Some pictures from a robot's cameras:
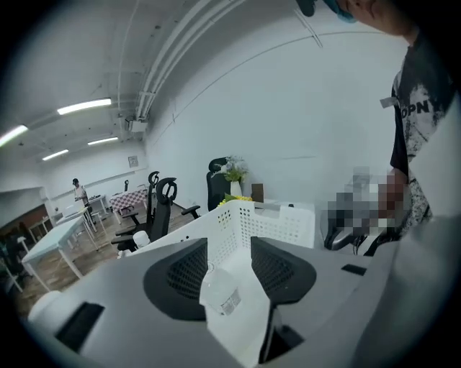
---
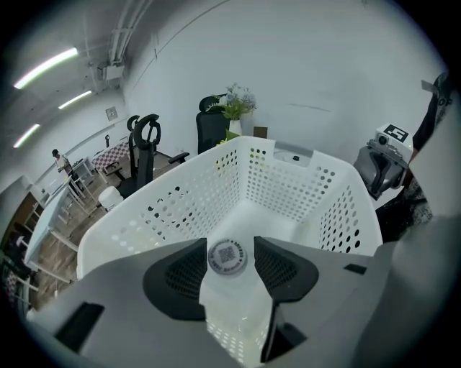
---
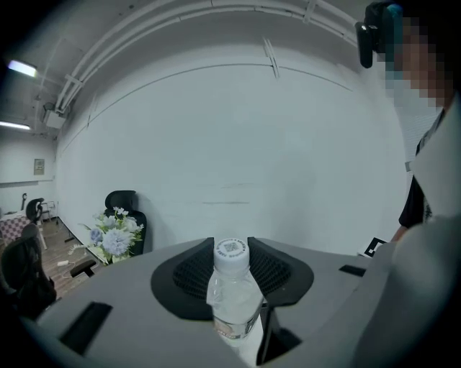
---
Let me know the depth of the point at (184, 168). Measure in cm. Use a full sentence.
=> The depth of the point at (184, 168) is 68.3 centimeters.
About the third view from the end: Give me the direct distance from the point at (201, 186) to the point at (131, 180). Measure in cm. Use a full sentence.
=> In the real scene, the point at (201, 186) and the point at (131, 180) are separated by 500.1 centimeters, point to point.
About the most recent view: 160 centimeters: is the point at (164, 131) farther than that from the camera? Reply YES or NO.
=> NO
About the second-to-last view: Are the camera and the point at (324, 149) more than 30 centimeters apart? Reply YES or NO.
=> YES
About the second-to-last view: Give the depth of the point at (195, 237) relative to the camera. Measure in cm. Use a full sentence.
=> From the look of it, the point at (195, 237) is 22.6 centimeters from the camera.
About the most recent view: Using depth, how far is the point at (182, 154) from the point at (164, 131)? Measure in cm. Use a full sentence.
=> The distance from the point at (182, 154) to the point at (164, 131) is 24.5 centimeters.
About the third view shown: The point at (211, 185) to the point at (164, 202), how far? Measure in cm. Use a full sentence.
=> The estimated distance from the point at (164, 202) to the point at (211, 185) is 37.7 centimeters.
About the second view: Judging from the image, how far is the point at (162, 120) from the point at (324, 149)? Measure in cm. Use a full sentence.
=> Taking depth into account, the point at (162, 120) and the point at (324, 149) are 263.0 centimeters apart.
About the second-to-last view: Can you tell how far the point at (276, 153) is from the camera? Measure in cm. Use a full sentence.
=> The camera is separated from the point at (276, 153) by 65.2 centimeters.
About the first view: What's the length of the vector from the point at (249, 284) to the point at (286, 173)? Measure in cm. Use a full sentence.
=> The distance from the point at (249, 284) to the point at (286, 173) is 88.6 centimeters.
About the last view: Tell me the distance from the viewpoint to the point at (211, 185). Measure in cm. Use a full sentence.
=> The point at (211, 185) sits 67.6 centimeters from the camera.
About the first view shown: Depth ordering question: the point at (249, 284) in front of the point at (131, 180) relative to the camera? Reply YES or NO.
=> YES
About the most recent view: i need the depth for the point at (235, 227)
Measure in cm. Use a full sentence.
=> From the look of it, the point at (235, 227) is 68.0 centimeters from the camera.
